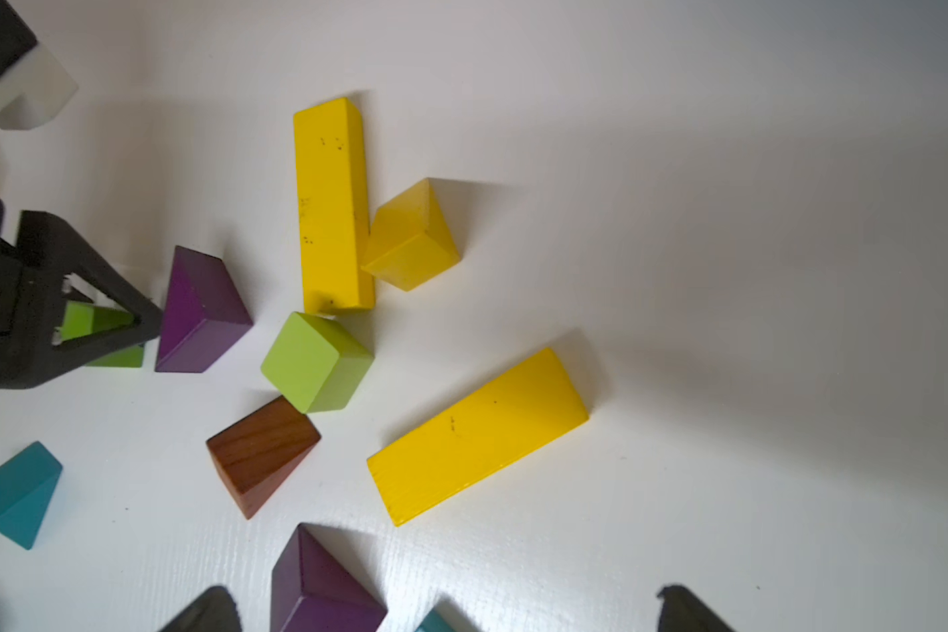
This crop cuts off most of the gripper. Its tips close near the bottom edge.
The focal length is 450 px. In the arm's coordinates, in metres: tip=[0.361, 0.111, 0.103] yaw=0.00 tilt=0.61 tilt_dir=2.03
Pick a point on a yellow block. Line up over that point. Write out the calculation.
Yellow block: pixel (525, 408)
Spot straight below the gripper: (511, 509)
Error right in the picture ≈ 0.008 m
Error up in the picture ≈ 0.040 m
Picture right, in the arm's axes = (cos(yaw), sin(yaw)) = (cos(0.00), sin(0.00)) = (1.000, 0.000)
Picture up, in the arm's axes = (-sin(yaw), cos(yaw)) = (0.000, 1.000)
Move = error right × picture right + error up × picture up = 0.008 × (1.000, 0.000) + 0.040 × (0.000, 1.000) = (0.008, 0.040) m
Target = tip + move = (0.361, 0.111) + (0.008, 0.040) = (0.369, 0.151) m
Length of the move = √(0.008² + 0.040²) = 0.041 m
Lined up before moving (within 0.02 m)? 0.041 ≥ 0.02, so no
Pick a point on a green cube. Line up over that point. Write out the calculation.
Green cube: pixel (316, 365)
Spot straight below the gripper: (511, 509)
Error right in the picture ≈ -0.076 m
Error up in the picture ≈ 0.055 m
Picture right, in the arm's axes = (cos(yaw), sin(yaw)) = (cos(0.00), sin(0.00)) = (1.000, 0.000)
Picture up, in the arm's axes = (-sin(yaw), cos(yaw)) = (0.000, 1.000)
Move = error right × picture right + error up × picture up = -0.076 × (1.000, 0.000) + 0.055 × (0.000, 1.000) = (-0.076, 0.055) m
Target = tip + move = (0.361, 0.111) + (-0.076, 0.055) = (0.285, 0.166) m
Length of the move = √((-0.076)² + 0.055²) = 0.094 m
Lined up before moving (within 0.02 m)? 0.094 ≥ 0.02, so no
